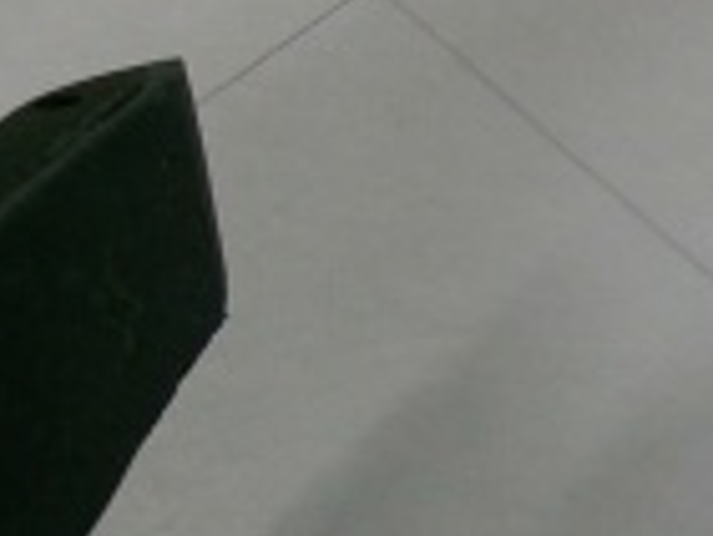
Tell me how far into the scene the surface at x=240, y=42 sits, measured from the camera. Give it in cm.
About 15.9 centimetres.
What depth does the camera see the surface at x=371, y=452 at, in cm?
Approximately 12.9 centimetres.
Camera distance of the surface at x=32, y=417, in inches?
That's 2.9 inches.
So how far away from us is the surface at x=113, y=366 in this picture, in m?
It's roughly 0.080 metres from the lens.
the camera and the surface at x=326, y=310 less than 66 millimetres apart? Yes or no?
No.
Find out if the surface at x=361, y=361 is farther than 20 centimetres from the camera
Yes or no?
No.
